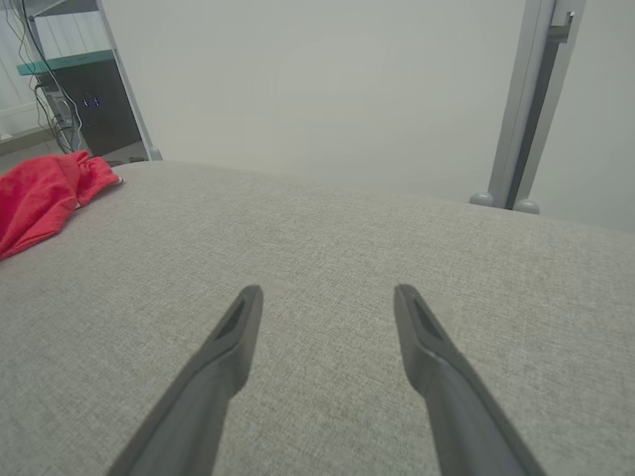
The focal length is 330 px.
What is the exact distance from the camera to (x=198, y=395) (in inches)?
2.60

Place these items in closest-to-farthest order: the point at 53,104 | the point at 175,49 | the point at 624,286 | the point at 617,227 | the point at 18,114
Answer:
the point at 624,286, the point at 617,227, the point at 175,49, the point at 53,104, the point at 18,114

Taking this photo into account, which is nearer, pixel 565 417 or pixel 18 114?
pixel 565 417

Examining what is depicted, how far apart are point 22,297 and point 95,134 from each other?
1995 mm

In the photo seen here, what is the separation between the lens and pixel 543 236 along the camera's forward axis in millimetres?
235

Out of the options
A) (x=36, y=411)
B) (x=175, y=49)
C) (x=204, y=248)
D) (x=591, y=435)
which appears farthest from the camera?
(x=175, y=49)

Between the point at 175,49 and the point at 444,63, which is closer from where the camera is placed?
the point at 444,63

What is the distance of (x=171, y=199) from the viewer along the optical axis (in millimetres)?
342

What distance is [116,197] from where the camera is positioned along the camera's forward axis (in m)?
0.364

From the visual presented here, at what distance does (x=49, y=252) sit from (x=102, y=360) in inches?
6.27

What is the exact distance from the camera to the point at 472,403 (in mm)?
62

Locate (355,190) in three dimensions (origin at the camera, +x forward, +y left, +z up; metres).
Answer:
(0.353, -0.040, 0.051)

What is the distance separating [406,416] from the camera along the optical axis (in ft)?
0.397

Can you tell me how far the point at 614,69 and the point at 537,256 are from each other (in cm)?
39.2

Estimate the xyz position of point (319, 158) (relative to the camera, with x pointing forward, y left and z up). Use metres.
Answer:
(0.736, -0.004, 0.173)

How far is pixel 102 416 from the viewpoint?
5.29 inches

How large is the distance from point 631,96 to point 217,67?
2.439 feet

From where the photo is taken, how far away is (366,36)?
0.565m

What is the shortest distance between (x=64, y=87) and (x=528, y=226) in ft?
6.802

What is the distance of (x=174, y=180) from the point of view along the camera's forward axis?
403mm

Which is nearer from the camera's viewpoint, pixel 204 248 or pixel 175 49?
pixel 204 248

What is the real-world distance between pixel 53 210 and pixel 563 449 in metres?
0.397

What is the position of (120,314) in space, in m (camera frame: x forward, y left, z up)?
(0.189, 0.116, -0.045)
